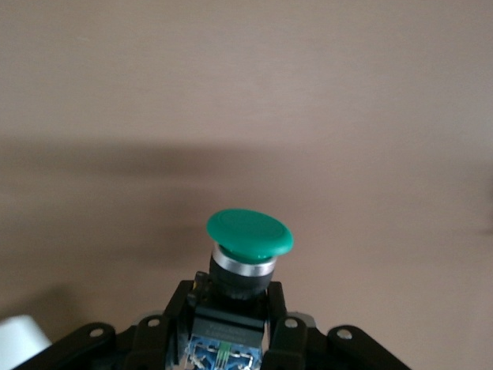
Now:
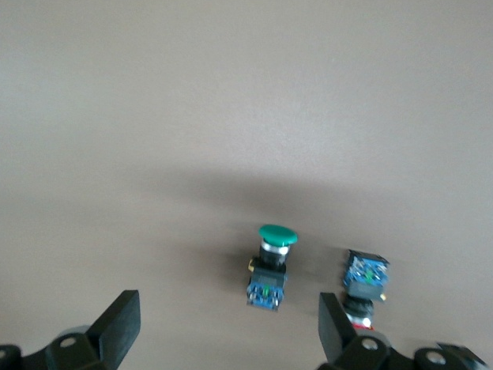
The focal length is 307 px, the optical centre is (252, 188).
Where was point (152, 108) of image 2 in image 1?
[331, 36]
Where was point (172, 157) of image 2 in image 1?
[355, 91]
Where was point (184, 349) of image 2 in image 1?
[371, 289]
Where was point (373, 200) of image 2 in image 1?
out of view
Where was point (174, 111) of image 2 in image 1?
[355, 37]
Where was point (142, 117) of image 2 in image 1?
[320, 48]
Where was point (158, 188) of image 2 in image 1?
[341, 127]
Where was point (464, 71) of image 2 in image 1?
out of view
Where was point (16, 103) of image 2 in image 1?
[162, 48]
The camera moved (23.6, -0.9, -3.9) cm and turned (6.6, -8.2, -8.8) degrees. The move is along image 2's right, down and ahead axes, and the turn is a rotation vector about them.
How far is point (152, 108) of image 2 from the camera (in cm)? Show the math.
Same point in image 1: (331, 36)
Lens distortion: small
With the camera's turn undone = (331, 36) rotated by (-6.6, 8.2, 8.8) degrees = (395, 88)
Disparity in x = 395 − 152 = 243 px
Pixels from centre = 395 − 252 = 143 px
Depth = (focal length × move right − pixels from centre × move ahead) ÷ disparity = (307 × 23.6 − 143 × (-3.9)) ÷ 243 = (7245.2 − (-557.7)) ÷ 243 = 7802.9 ÷ 243 = 32.1 cm
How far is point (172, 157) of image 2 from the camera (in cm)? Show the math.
Same point in image 1: (355, 91)
Lens distortion: small
With the camera's turn undone = (355, 91) rotated by (-6.6, 8.2, 8.8) degrees = (415, 144)
Disparity in x = 415 − 172 = 243 px
Pixels from centre = 415 − 252 = 163 px
Depth = (focal length × move right − pixels from centre × move ahead) ÷ disparity = (307 × 23.6 − 163 × (-3.9)) ÷ 243 = (7245.2 − (-635.7)) ÷ 243 = 7880.9 ÷ 243 = 32.4 cm
